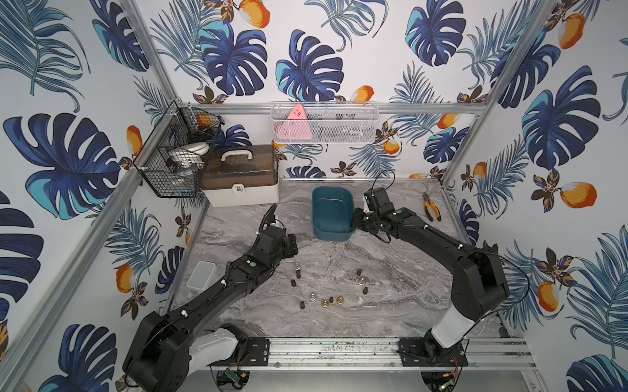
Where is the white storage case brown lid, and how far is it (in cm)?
(241, 175), 103.2 cm
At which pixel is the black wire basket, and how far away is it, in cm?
(173, 155), 81.6 cm
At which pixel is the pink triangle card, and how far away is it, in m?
(299, 131), 0.900 m
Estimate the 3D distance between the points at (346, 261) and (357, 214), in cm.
24.2
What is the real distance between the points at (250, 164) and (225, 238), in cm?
33.3
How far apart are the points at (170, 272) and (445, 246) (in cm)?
94.7
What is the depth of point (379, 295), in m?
0.880
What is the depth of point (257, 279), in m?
0.596
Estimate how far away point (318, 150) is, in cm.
114.4
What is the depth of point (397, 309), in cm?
84.9
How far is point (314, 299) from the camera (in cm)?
85.9
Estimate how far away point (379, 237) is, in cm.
75.2
